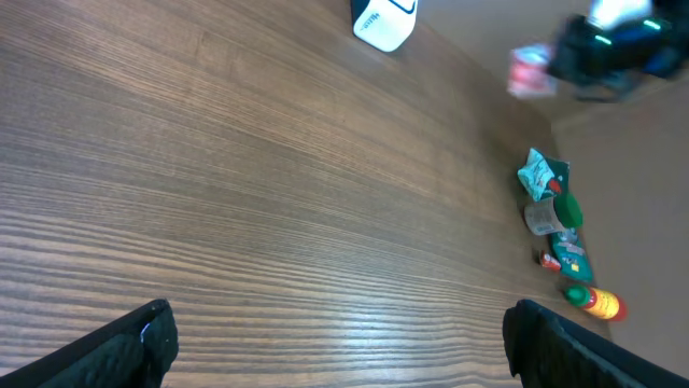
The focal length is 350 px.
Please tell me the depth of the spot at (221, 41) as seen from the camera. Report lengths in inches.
Looks like 14.5 in.
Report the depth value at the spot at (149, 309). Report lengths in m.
Looks like 0.085 m.
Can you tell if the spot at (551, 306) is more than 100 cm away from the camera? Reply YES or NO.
NO
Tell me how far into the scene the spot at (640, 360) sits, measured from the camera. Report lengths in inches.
2.4 in from the camera.
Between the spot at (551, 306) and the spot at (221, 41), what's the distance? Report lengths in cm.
Around 69.2 cm.
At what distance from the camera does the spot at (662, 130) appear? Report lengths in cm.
I'd estimate 76.3 cm.
